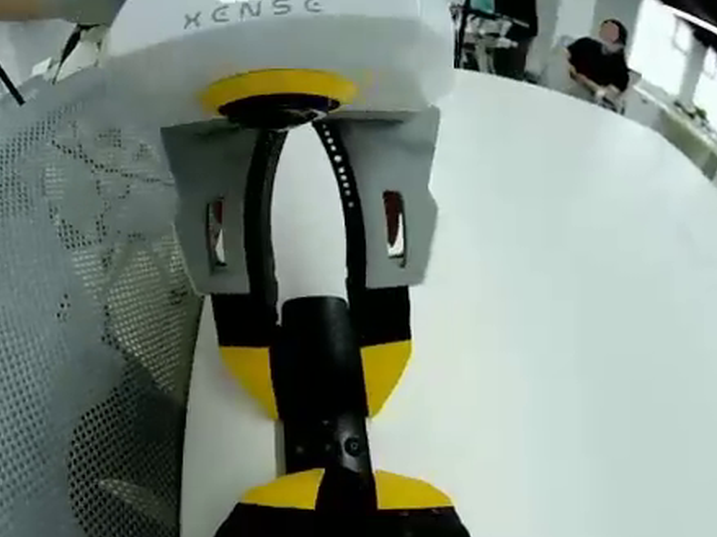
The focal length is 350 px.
Is the remote located at (320, 408) further back in the scene than the spot at (556, 103)? No.
Depth estimate for the spot at (489, 152), please. Use mm. A rough figure will do. 361mm.
Find the distance between the spot at (621, 288) and the camera. Use mm. A rough figure will do. 227mm.
How much further from the lens than the spot at (170, 137) is the spot at (497, 461)? Use mm. A rough figure will do. 35mm.
